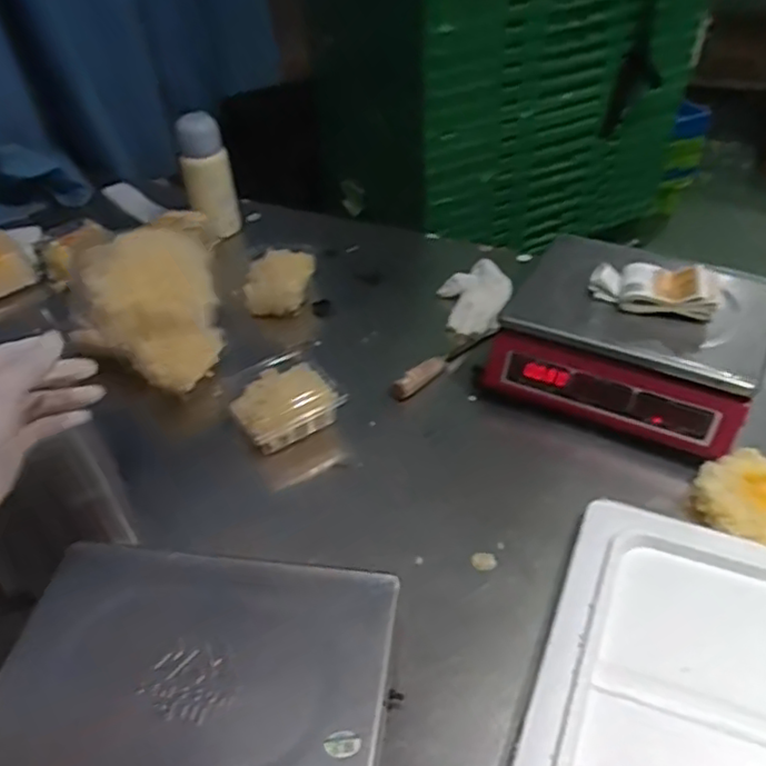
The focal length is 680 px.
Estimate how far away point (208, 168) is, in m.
1.078
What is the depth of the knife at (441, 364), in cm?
90.0
